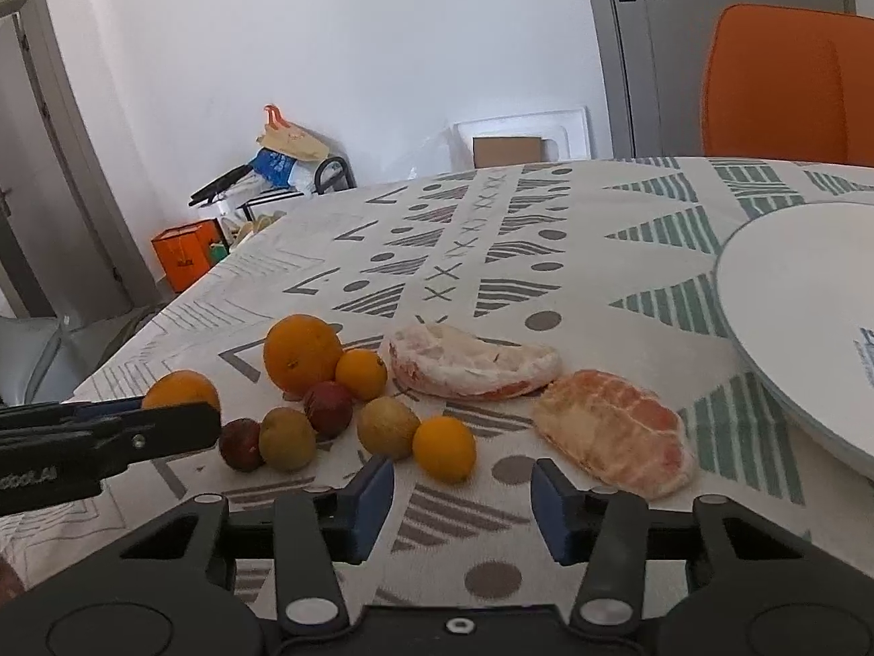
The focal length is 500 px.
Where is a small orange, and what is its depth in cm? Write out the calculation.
Position in the image: (445, 448)
Edges: (413, 435), (476, 461)
Apparent span = sqrt((476 - 413)**2 + (461 - 435)**2) = 68 px
Actual span ~ 2.6 cm
Distance = focal length * actual span / apparent span = 500 * 2.6 / 68 = 19.1 cm
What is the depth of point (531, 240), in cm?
32.7
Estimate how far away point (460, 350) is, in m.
0.23
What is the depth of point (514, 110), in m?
1.54
